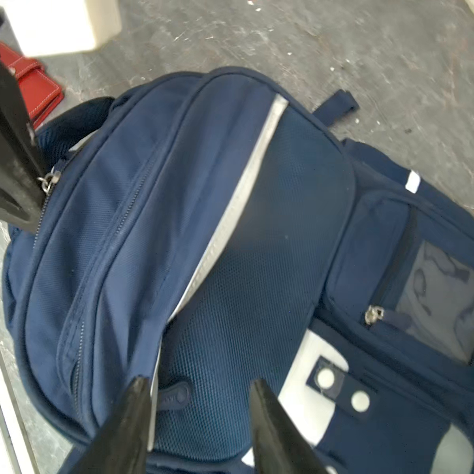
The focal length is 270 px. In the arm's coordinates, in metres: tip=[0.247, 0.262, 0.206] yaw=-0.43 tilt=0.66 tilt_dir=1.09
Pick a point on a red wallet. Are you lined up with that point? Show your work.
Red wallet: at (40, 89)
Spot straight below the gripper: (193, 353)
Error right in the picture ≈ -0.180 m
Error up in the picture ≈ 0.255 m
Picture right, in the arm's axes = (cos(yaw), sin(yaw)) = (cos(-0.43), sin(-0.43)) = (0.909, -0.417)
Picture up, in the arm's axes = (-sin(yaw), cos(yaw)) = (0.417, 0.909)
Move = error right × picture right + error up × picture up = -0.180 × (0.909, -0.417) + 0.255 × (0.417, 0.909) = (-0.057, 0.307) m
Target = tip + move = (0.247, 0.262) + (-0.057, 0.307) = (0.190, 0.569) m
Length of the move = √((-0.057)² + 0.307²) = 0.312 m
Lined up (within 0.02 m)? 0.312 ≥ 0.02, so no
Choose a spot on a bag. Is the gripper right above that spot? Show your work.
Bag: at (237, 251)
Spot straight below the gripper: (193, 353)
Error right in the picture ≈ 0.028 m
Error up in the picture ≈ 0.056 m
Picture right, in the arm's axes = (cos(yaw), sin(yaw)) = (cos(-0.43), sin(-0.43)) = (0.909, -0.417)
Picture up, in the arm's axes = (-sin(yaw), cos(yaw)) = (0.417, 0.909)
Move = error right × picture right + error up × picture up = 0.028 × (0.909, -0.417) + 0.056 × (0.417, 0.909) = (0.049, 0.039) m
Target = tip + move = (0.247, 0.262) + (0.049, 0.039) = (0.296, 0.301) m
Length of the move = √(0.049² + 0.039²) = 0.063 m
Lined up (within 0.02 m)? 0.063 ≥ 0.02, so no
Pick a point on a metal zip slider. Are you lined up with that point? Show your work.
Metal zip slider: at (374, 313)
Spot straight below the gripper: (193, 353)
Error right in the picture ≈ 0.149 m
Error up in the picture ≈ 0.016 m
Picture right, in the arm's axes = (cos(yaw), sin(yaw)) = (cos(-0.43), sin(-0.43)) = (0.909, -0.417)
Picture up, in the arm's axes = (-sin(yaw), cos(yaw)) = (0.417, 0.909)
Move = error right × picture right + error up × picture up = 0.149 × (0.909, -0.417) + 0.016 × (0.417, 0.909) = (0.142, -0.048) m
Target = tip + move = (0.247, 0.262) + (0.142, -0.048) = (0.389, 0.214) m
Length of the move = √(0.142² + (-0.048)²) = 0.150 m
Lined up (within 0.02 m)? 0.150 ≥ 0.02, so no
